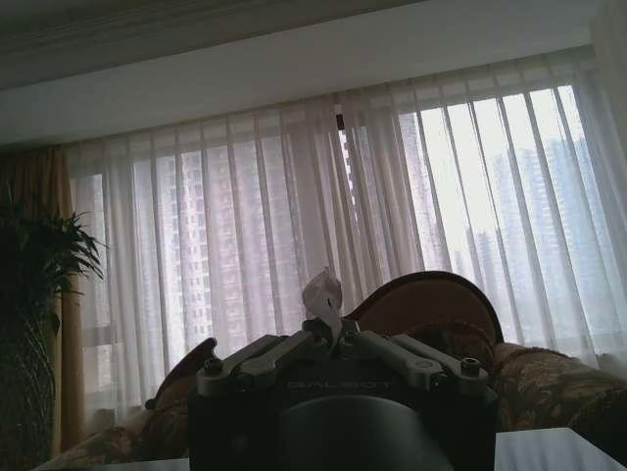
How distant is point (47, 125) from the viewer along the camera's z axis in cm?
234.0

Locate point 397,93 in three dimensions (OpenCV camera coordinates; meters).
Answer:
(0.592, -0.967, 2.553)

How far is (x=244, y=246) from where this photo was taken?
252.0cm

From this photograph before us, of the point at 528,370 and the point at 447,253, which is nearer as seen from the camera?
the point at 528,370

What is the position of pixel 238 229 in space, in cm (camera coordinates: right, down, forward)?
(-46.4, -6.1, 254.3)

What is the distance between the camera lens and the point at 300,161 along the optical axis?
255.0cm

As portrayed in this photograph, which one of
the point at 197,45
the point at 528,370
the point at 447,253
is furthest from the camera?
the point at 447,253

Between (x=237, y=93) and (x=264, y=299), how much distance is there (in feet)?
4.191

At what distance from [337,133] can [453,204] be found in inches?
34.55

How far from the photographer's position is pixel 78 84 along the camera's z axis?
195.3cm

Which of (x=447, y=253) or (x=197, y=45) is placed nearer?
(x=197, y=45)

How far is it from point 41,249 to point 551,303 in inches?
108.93

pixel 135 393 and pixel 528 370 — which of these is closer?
pixel 528 370

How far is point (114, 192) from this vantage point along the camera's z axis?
2.711 meters

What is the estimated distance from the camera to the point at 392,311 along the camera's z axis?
173.9 centimetres

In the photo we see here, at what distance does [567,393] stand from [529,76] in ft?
7.246

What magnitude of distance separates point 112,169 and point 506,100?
2729mm

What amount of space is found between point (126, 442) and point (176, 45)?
5.717ft

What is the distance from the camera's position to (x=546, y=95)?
241.2 centimetres

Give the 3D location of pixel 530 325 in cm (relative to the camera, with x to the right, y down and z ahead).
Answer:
(130.5, 51.1, 223.6)

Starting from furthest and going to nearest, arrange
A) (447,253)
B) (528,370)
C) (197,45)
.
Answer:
(447,253) → (197,45) → (528,370)

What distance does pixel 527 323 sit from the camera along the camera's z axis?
7.352ft

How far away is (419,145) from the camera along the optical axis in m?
2.487
